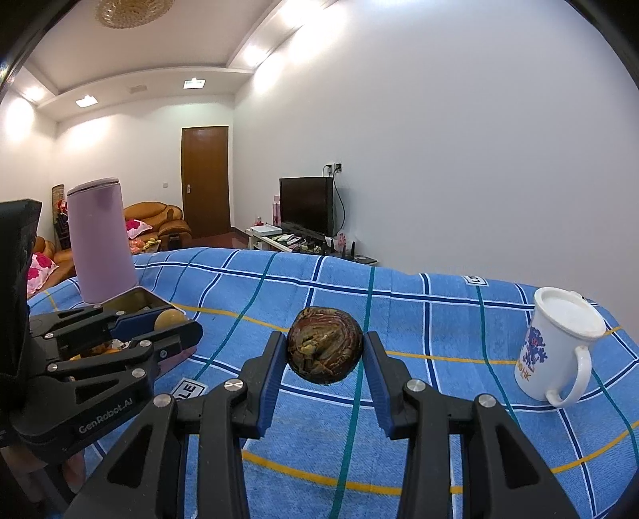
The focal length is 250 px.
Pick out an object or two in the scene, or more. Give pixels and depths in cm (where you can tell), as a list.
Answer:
- tin (135,298): 29.2 cm
- tall pink tumbler (101,244)
- dark brown mottled round fruit (326,350): 10.8 cm
- tan fruit (169,319): 14.4 cm

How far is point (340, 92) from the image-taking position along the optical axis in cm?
150.4

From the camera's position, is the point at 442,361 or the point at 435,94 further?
the point at 435,94

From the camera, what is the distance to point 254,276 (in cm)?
35.7

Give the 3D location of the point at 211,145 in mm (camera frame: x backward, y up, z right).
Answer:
(-3550, 2279, -1960)

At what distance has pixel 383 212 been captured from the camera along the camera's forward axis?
1.477m

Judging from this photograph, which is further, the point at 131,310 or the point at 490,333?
the point at 131,310

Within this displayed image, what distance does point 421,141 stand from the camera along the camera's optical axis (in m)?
1.134

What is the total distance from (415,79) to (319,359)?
1572 millimetres

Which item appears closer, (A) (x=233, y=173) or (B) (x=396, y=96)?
(B) (x=396, y=96)

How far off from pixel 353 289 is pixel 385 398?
0.812 feet

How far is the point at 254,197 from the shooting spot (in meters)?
3.178

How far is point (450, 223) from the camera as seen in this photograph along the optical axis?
112.9 cm

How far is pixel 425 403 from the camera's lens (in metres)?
0.066

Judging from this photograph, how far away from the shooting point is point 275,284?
0.342 meters

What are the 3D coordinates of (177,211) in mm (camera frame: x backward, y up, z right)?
(-3207, 983, -2231)

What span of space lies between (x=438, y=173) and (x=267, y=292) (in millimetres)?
1175

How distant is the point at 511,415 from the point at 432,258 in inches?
47.96
